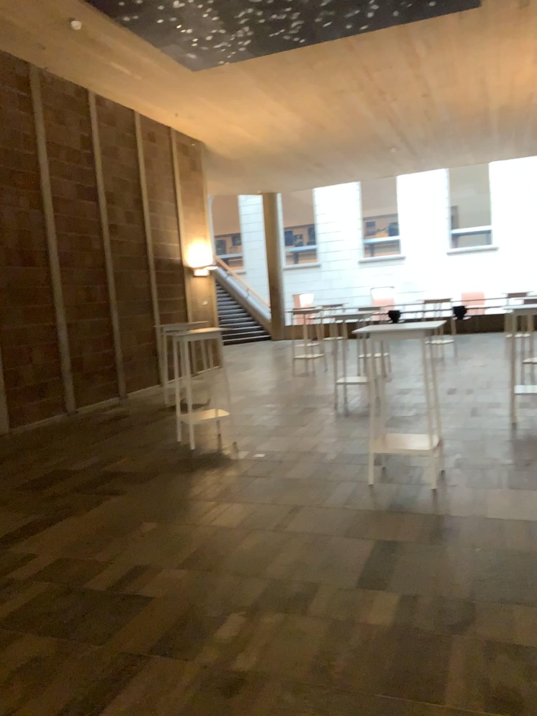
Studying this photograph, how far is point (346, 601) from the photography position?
9.24 feet

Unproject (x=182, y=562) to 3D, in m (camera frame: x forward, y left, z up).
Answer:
(3.37, 0.49, -1.16)

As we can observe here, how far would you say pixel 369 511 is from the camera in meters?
3.94

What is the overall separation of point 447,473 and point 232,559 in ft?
6.59

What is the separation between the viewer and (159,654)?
2516mm

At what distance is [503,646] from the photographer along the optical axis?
2.40 meters

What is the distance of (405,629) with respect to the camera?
2.55 metres

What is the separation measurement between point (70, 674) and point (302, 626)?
0.98m

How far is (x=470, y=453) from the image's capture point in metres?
4.95

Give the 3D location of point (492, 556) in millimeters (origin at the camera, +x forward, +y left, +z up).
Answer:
(3186, -1185, -1068)

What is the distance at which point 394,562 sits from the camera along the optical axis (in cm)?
318

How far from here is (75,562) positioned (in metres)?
3.50

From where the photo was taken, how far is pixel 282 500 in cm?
426

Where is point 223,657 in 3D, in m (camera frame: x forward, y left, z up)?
(2.46, 0.19, -1.24)
